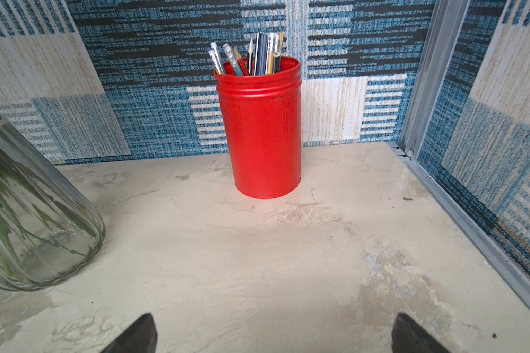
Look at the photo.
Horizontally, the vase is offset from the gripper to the left.
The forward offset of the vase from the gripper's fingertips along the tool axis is 11 cm.
